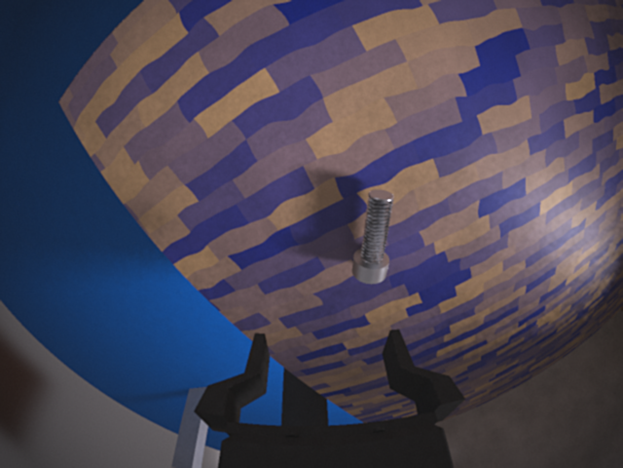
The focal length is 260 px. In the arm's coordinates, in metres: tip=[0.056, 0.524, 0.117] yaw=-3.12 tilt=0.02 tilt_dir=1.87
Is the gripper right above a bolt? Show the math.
Bolt: at (374, 239)
Where the gripper would land: (321, 264)
Error right in the picture ≈ 0.032 m
Error up in the picture ≈ 0.033 m
Picture right, in the arm's axes = (cos(yaw), sin(yaw)) = (cos(-3.12), sin(-3.12)) = (-1.000, -0.022)
Picture up, in the arm's axes = (-sin(yaw), cos(yaw)) = (0.022, -1.000)
Move = error right * picture right + error up * picture up = 0.032 * (-1.000, -0.022) + 0.033 * (0.022, -1.000) = (-0.031, -0.034) m
Goal = tip + move = (0.056, 0.524) + (-0.031, -0.034) = (0.025, 0.490) m
Length of the move = sqrt((-0.031)^2 + (-0.034)^2) = 0.046 m
Lined up (within 0.02 m)? 0.046 >= 0.02, so no
